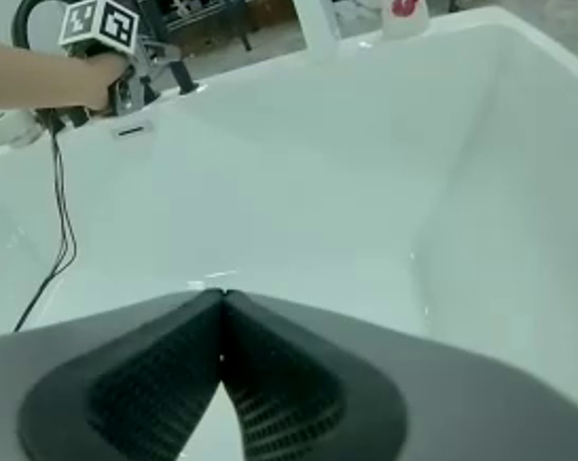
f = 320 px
Pixel (386, 70) is how far from pixel (142, 212)? Use a full sentence. A string stretched from pixel (142, 212) to pixel (386, 70) would measure 617 mm.
Check if pixel (509, 244) is closer to camera than pixel (367, 201). yes
camera to pixel (456, 89) distance pls
Use a full sentence. Measured from the camera, pixel (456, 89) is 472 mm away.
is pixel (142, 212) further away than 1600 mm from cam no
